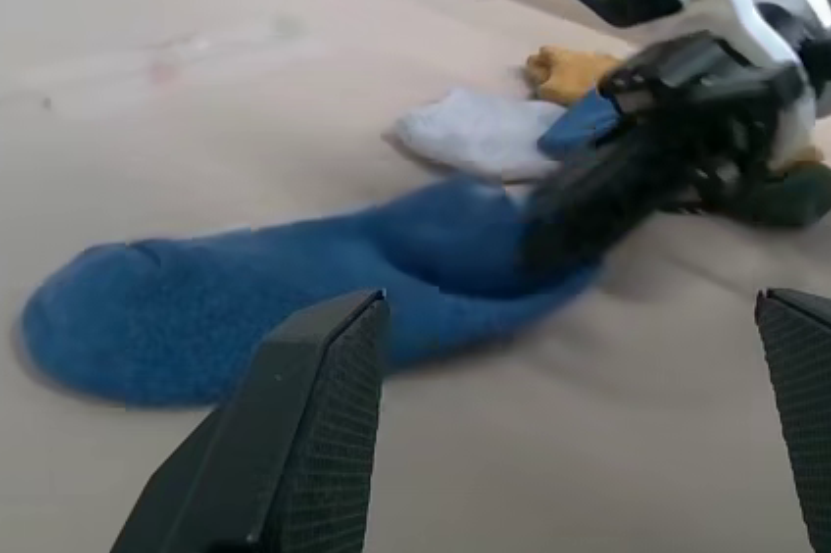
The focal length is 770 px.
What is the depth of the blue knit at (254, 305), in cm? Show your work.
True span ≈ 14.3 cm
Edges: (27, 348), (514, 257)
Span in the image = √((514 − 27)² + (348 − 257)²) = 495 px
Distance = focal length × true span / span in the image = 770 × 14.3 / 495 = 22.2 cm
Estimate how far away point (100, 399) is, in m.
0.187
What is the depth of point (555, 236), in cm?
25.6
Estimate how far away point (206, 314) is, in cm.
21.6
